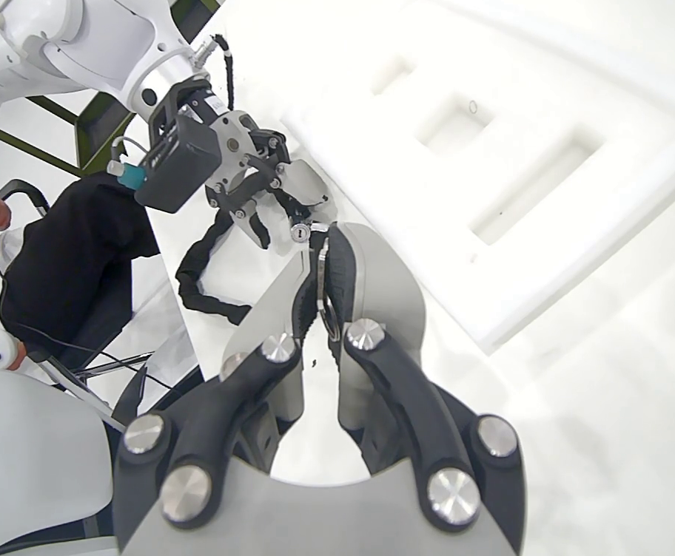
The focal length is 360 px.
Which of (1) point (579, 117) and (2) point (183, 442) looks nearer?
(2) point (183, 442)

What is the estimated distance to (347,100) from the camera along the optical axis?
0.34 m

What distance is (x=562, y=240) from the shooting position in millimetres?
220

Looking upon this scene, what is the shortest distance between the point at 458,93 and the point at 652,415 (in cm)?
26.7

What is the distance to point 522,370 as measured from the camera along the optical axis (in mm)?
250

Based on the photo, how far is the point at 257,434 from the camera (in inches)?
3.17

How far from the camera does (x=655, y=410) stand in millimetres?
208

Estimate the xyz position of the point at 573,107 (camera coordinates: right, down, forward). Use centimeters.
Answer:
(16.7, -12.1, 23.6)

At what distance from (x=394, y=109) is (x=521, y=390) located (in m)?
0.25

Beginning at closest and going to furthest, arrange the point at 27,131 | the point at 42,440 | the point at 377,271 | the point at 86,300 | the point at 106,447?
1. the point at 377,271
2. the point at 42,440
3. the point at 106,447
4. the point at 86,300
5. the point at 27,131

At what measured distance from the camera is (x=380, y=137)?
311 millimetres

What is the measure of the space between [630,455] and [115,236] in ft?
2.71

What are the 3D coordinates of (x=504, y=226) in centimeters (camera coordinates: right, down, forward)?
(11.7, -3.6, 24.7)

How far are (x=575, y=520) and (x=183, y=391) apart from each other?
72.0cm

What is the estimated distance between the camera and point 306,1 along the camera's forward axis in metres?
0.47

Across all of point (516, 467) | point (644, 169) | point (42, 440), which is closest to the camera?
point (516, 467)

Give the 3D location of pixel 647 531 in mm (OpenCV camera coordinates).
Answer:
(180, 148, 198)

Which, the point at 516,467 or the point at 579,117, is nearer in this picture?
the point at 516,467

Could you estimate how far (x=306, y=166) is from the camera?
33.6 centimetres

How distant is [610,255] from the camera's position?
0.23 meters

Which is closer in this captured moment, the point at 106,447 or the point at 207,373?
the point at 207,373

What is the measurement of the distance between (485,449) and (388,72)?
353 millimetres

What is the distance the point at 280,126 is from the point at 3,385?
0.43m
